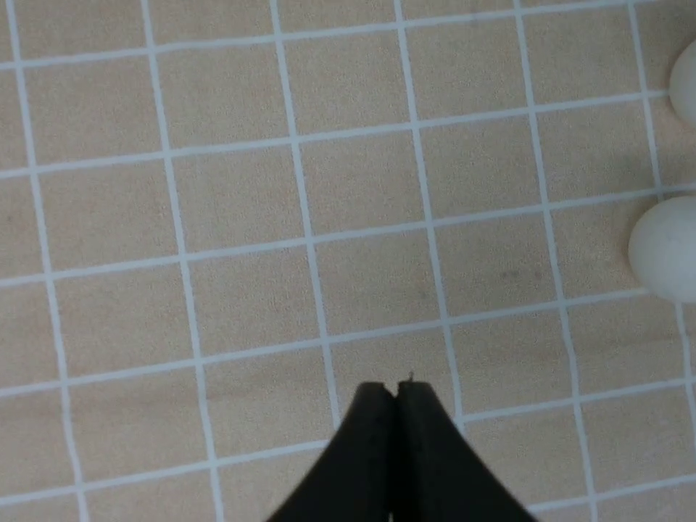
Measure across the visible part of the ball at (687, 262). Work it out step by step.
True span ~ 3.9 cm
Edges: (687, 196), (687, 302)
Span in the image = 302 - 196 = 106 px
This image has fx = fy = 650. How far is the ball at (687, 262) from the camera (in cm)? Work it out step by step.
Depth = focal length * true span / span in the image = 650 * 3.9 / 106 = 23.9 cm
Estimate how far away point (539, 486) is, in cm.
25.8
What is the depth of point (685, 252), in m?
0.23
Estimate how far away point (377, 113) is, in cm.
25.5
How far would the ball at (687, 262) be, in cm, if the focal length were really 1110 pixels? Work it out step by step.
Depth = focal length * true span / span in the image = 1110 * 3.9 / 106 = 40.8 cm
